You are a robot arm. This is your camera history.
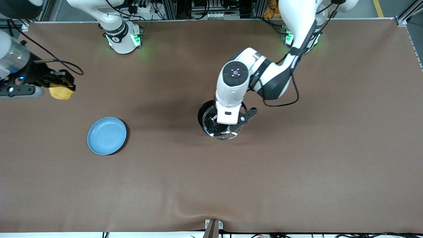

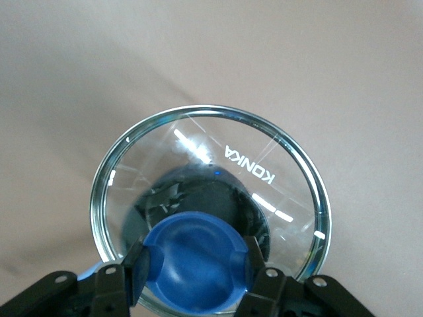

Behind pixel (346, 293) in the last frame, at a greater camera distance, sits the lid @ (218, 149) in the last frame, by 0.242m.
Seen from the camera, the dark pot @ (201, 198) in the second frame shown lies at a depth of 0.221m.
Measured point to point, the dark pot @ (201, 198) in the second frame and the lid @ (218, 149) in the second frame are 0.131m apart.
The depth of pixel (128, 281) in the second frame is 0.119m.
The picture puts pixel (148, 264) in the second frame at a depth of 0.146m.
